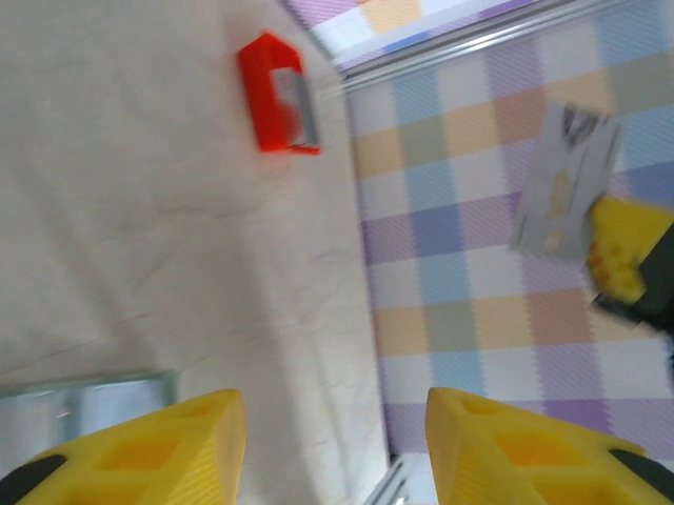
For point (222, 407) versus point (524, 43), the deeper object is point (524, 43).
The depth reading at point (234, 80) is 44 cm.
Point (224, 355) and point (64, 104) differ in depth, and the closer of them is point (64, 104).
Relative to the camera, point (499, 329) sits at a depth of 71 cm.
